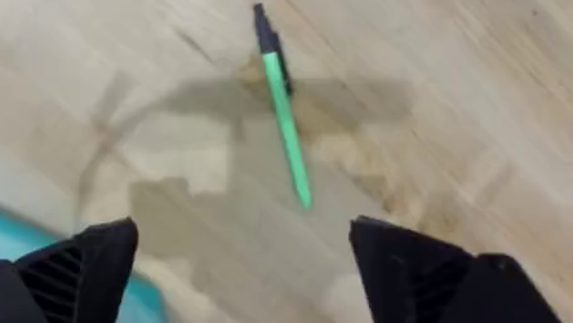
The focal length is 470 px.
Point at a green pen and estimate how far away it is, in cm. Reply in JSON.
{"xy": [267, 36], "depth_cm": 32.1}
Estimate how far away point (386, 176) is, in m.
0.353
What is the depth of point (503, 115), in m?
0.353
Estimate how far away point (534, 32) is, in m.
0.344
